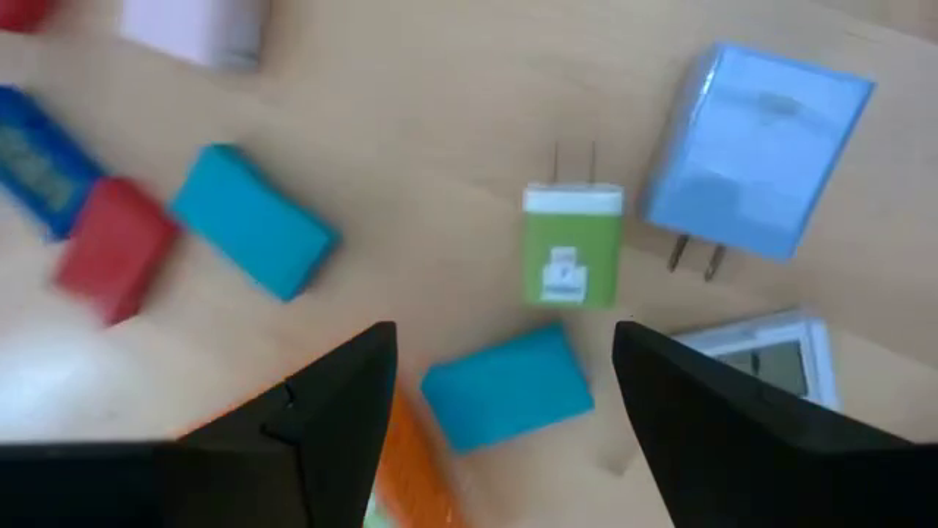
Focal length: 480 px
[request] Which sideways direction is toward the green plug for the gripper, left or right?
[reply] right
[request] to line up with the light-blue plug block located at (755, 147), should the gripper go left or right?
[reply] right
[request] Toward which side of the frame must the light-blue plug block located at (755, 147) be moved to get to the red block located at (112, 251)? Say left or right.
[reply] left
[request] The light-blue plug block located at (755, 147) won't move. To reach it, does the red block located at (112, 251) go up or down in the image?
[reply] up
